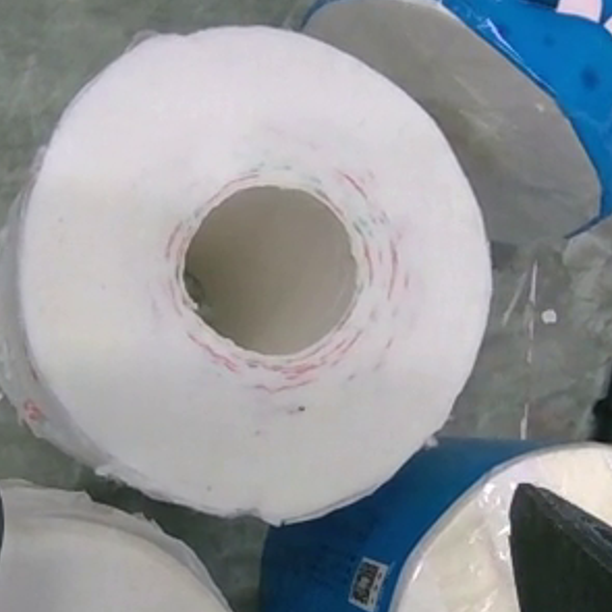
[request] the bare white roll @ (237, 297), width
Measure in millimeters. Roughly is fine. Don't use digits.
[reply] One hundred six millimetres
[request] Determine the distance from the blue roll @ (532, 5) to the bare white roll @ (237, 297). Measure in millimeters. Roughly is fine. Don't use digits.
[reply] One hundred eleven millimetres
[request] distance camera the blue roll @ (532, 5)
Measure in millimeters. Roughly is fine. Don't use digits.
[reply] Two hundred thirty-seven millimetres
